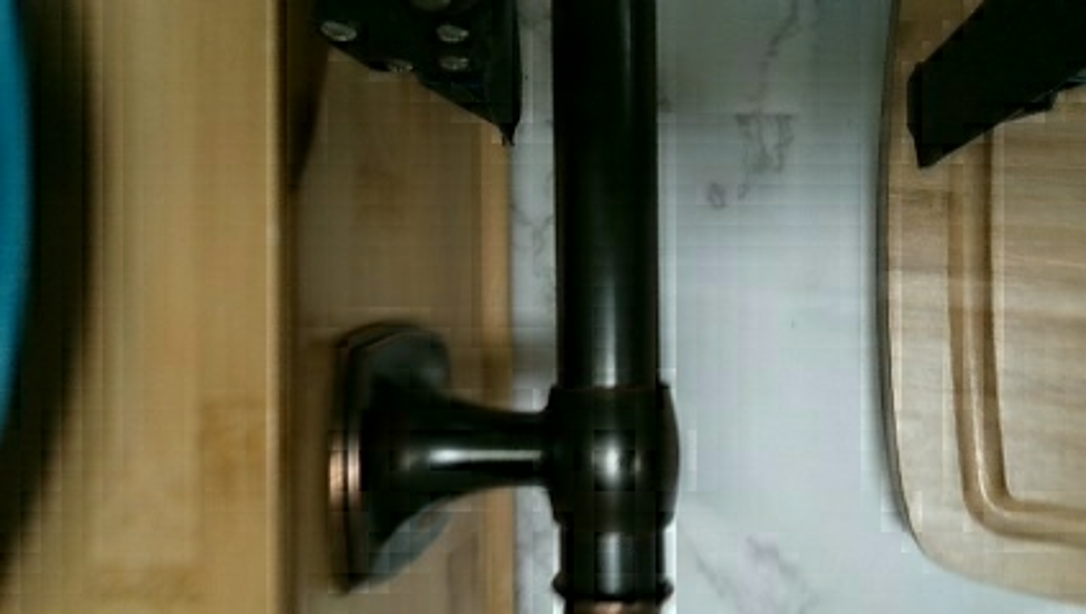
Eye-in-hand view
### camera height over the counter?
About 24.2 centimeters.

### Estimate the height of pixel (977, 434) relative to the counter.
About 1.8 centimeters.

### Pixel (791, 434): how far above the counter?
About 0.0 centimeters.

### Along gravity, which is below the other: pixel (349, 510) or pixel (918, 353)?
Pixel (918, 353).

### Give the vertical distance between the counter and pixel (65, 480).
About 13.0 centimeters.

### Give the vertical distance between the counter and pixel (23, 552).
About 13.0 centimeters.

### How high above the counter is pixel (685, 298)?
About 0.0 centimeters.

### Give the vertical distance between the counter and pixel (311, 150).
About 11.6 centimeters.

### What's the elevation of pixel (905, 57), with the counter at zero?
About 1.6 centimeters.

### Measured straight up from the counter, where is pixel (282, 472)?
About 12.8 centimeters.

